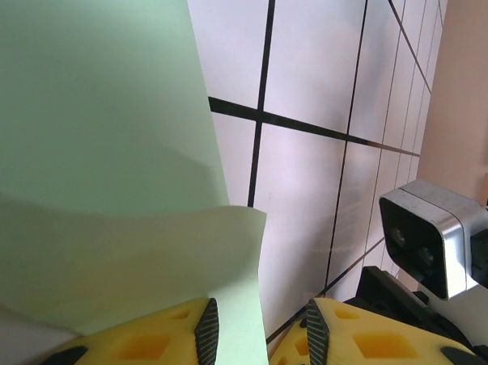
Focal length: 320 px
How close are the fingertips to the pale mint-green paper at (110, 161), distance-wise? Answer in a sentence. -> It measures 59 mm.
